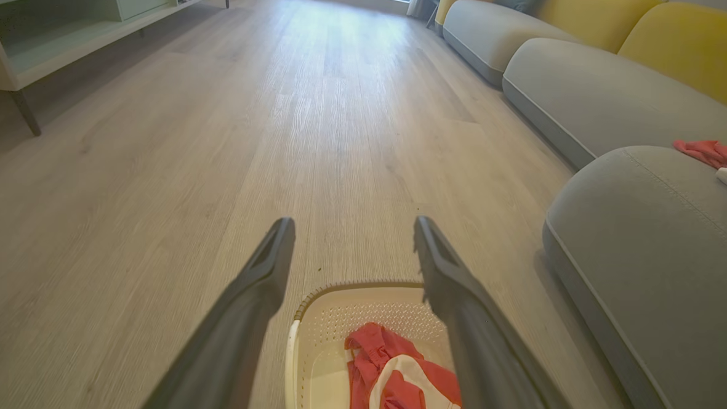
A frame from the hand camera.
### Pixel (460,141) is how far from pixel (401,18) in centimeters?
262.8 centimetres

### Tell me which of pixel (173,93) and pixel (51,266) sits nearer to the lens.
pixel (51,266)

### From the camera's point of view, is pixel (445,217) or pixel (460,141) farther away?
pixel (460,141)

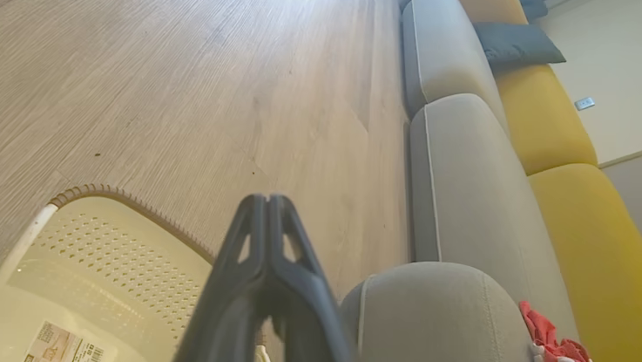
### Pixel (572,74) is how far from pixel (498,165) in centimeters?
197.6 centimetres

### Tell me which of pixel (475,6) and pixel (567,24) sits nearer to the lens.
pixel (475,6)

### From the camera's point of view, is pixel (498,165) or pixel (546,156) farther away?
pixel (546,156)

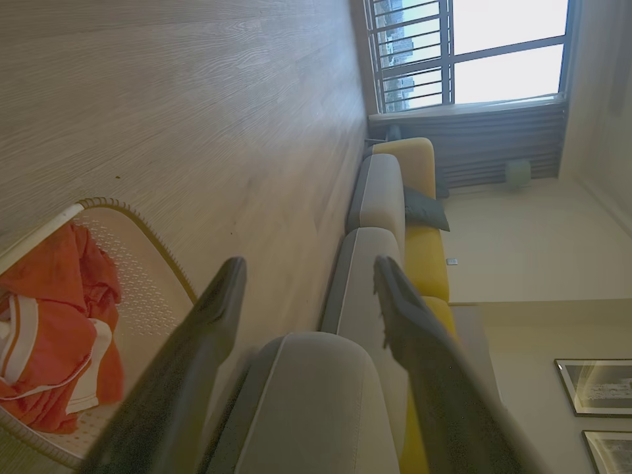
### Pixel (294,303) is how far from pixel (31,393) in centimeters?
97.0 centimetres

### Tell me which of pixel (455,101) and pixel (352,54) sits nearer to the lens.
pixel (352,54)

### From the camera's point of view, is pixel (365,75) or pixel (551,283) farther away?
pixel (365,75)

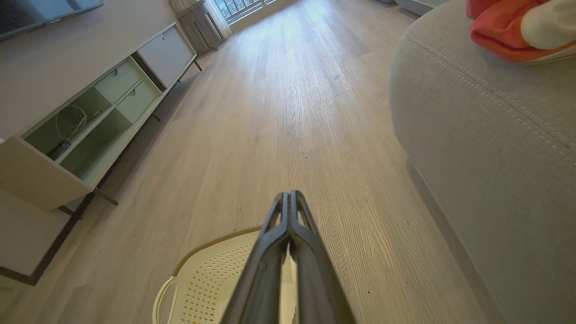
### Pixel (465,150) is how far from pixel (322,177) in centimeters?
47.7 centimetres

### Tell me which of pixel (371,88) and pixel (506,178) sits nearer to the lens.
pixel (506,178)

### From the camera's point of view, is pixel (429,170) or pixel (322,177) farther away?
pixel (322,177)

